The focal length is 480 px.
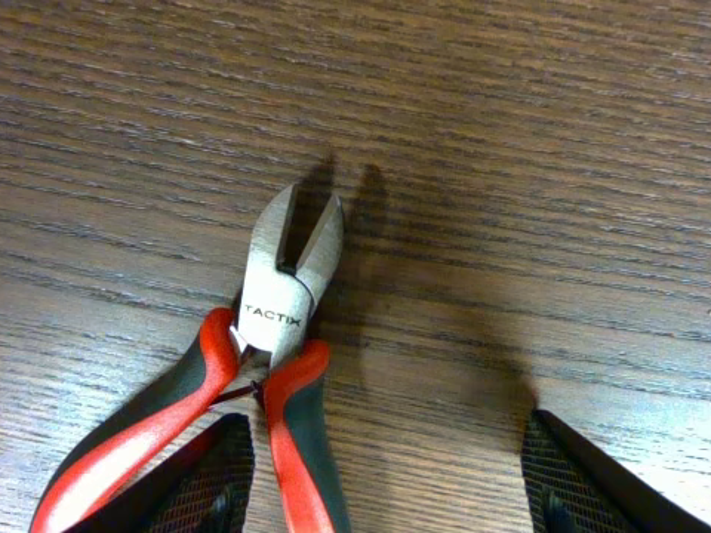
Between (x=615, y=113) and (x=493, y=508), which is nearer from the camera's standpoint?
(x=615, y=113)

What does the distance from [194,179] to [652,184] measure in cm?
8.1

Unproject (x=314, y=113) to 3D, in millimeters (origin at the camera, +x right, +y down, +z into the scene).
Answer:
(-7, -27, 84)

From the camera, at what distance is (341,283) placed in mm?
91

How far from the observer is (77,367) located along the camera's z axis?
10.3 centimetres

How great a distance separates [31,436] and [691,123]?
0.144m

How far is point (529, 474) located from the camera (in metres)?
0.090

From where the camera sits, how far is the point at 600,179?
0.080 m

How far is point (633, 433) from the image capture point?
0.298ft

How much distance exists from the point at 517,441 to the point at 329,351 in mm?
42

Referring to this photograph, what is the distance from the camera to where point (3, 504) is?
11.5cm

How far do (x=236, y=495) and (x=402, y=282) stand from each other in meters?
0.049

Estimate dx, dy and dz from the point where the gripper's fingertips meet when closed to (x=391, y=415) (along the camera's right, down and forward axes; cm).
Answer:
(0.1, -0.4, 0.2)

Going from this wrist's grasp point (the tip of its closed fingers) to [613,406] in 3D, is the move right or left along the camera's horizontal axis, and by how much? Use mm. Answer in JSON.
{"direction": "right", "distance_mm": 44}

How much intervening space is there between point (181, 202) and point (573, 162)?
0.071 m

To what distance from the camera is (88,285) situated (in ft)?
0.322

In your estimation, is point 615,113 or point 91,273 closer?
point 615,113

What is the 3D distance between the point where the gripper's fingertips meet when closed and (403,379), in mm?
12

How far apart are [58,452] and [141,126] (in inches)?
2.92

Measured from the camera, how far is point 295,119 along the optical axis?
8.5 centimetres

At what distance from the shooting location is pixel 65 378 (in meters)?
0.104

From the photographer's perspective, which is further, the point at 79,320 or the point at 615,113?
the point at 79,320

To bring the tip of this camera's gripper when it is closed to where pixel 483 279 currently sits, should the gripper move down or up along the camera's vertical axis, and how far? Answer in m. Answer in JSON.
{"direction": "up", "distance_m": 0.032}

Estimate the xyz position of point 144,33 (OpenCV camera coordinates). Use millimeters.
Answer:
(-36, -40, 85)

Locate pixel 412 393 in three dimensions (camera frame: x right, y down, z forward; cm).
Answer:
(1.1, 2.5, 9.5)
